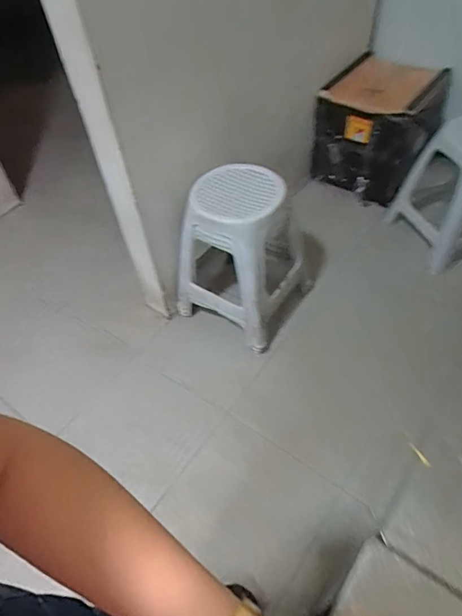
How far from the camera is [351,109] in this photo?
5.086ft

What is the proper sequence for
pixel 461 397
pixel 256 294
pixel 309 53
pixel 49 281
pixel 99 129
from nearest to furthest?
pixel 461 397, pixel 99 129, pixel 256 294, pixel 309 53, pixel 49 281

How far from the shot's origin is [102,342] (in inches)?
62.78

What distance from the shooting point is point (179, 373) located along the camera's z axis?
4.789ft

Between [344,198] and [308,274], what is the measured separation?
447mm

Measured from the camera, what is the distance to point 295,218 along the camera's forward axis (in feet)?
6.28

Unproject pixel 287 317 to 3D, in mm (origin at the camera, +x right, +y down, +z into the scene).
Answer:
(197, 35, 1499)

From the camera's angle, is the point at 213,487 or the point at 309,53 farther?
the point at 309,53

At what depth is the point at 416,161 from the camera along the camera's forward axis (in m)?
1.57

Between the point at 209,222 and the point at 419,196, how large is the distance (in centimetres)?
98.9

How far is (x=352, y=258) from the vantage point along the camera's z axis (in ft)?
5.45

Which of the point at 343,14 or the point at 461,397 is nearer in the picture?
the point at 461,397

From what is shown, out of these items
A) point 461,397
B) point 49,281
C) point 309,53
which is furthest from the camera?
point 49,281

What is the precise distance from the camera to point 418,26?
63.14 inches

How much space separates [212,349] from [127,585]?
3.959ft

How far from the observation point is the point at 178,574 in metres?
0.25

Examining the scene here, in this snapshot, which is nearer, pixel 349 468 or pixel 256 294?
pixel 349 468

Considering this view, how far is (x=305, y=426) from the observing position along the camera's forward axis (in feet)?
3.98

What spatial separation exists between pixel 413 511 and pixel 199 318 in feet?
3.69

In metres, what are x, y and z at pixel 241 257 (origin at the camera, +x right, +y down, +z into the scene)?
(0.030, -0.144, 1.219)

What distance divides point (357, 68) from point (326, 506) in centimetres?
156.3

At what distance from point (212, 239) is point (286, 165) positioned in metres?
0.87

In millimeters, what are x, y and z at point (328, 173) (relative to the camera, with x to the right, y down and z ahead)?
(418, -572, 1823)
